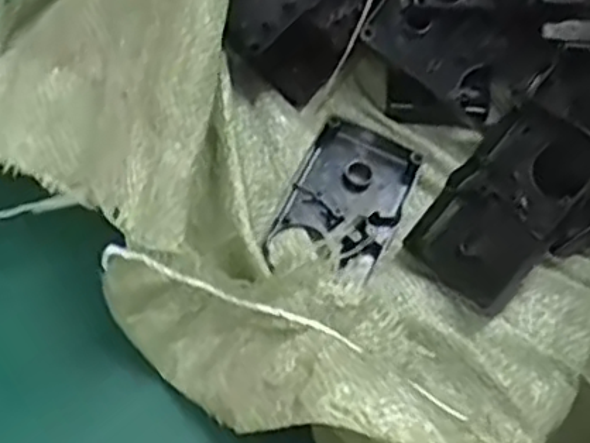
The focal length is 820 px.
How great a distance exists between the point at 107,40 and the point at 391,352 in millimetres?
199

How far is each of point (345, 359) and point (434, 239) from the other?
0.117 m

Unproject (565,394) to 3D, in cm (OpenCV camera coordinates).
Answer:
(13.9, 8.9, 42.3)

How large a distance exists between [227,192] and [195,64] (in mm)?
88

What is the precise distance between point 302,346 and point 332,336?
0.048 feet

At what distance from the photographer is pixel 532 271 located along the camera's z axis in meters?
0.452

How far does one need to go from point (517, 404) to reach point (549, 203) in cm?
10.4

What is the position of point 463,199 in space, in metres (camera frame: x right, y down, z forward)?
(0.090, -0.012, 0.439)

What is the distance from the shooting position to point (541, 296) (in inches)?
17.64

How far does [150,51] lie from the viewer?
0.364m

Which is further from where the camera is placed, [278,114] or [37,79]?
[278,114]

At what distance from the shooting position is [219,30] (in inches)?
13.74

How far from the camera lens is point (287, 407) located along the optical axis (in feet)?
1.143

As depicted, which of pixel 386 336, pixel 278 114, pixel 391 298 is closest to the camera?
pixel 386 336

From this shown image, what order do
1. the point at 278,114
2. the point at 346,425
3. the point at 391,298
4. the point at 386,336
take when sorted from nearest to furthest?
the point at 346,425 < the point at 386,336 < the point at 391,298 < the point at 278,114

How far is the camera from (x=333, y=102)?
1.616 feet

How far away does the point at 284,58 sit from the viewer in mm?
473

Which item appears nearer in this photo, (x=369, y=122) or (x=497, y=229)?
(x=497, y=229)

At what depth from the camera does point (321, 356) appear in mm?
355

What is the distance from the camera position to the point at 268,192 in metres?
0.450

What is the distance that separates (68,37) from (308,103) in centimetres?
15.0

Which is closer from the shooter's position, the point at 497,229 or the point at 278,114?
the point at 497,229

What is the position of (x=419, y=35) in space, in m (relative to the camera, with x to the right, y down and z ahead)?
(0.071, -0.106, 0.473)
